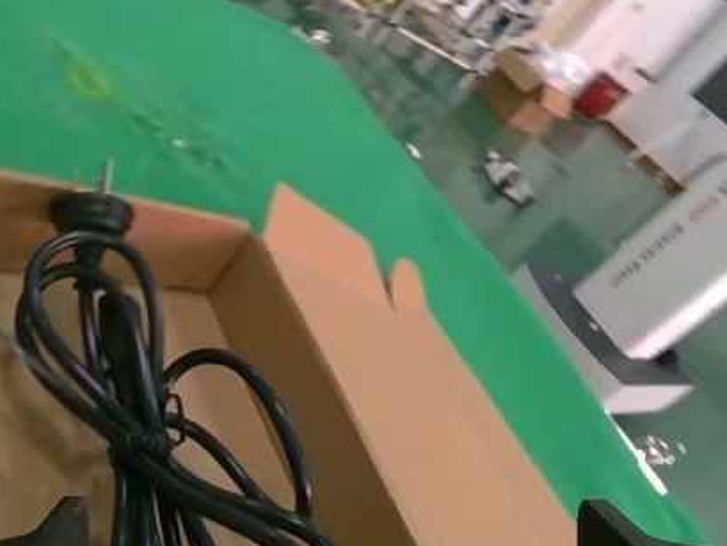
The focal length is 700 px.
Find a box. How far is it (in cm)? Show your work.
Position in the image: (519, 93)
Endpoints: (496, 68), (551, 121)
Apparent span = √((551 − 496)² + (121 − 68)²) = 76 px
Real span ≈ 58.7 cm
Distance = focal length × real span / apparent span = 700 × 58.7 / 76 = 540.7 cm
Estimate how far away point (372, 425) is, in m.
0.337
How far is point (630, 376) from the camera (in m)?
2.122
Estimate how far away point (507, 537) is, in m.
0.366
